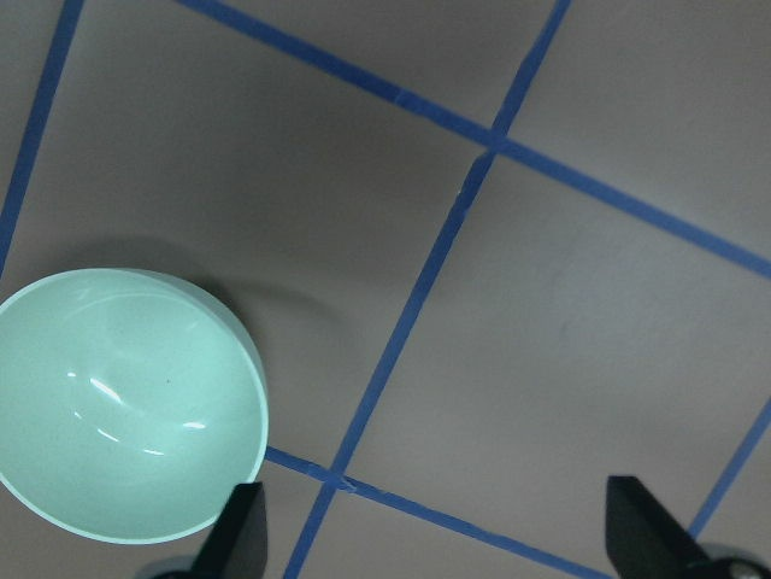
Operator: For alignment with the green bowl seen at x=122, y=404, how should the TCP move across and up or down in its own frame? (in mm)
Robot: 175 mm to the left and 31 mm down
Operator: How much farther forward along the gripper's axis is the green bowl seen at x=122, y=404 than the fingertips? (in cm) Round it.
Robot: 17 cm
